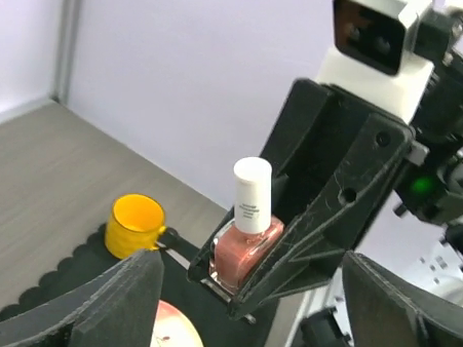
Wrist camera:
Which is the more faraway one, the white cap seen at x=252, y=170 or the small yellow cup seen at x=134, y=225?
The small yellow cup is the more distant one.
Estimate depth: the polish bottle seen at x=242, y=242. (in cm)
Somewhere near 19 cm.
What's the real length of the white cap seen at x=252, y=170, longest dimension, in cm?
I'd guess 3 cm.
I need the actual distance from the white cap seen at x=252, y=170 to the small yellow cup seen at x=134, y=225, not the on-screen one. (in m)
Somewhere around 0.57 m.
